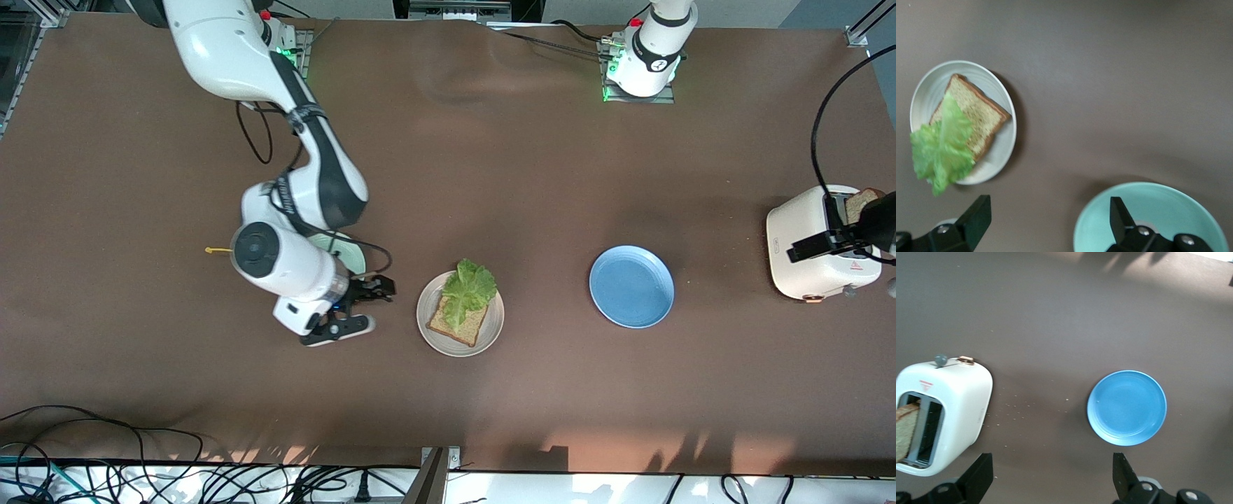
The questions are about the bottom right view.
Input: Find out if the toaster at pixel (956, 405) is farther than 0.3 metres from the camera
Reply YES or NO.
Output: YES
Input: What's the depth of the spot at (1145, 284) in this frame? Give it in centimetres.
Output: About 49.2 centimetres from the camera.
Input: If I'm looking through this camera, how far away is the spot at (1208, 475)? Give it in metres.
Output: Looks like 0.567 metres.
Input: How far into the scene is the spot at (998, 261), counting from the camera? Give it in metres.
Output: The depth is 0.485 metres.
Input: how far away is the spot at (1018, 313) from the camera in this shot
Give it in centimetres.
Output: About 50.3 centimetres from the camera.
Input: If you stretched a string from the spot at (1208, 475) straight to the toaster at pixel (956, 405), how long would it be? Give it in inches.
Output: About 26.3 inches apart.
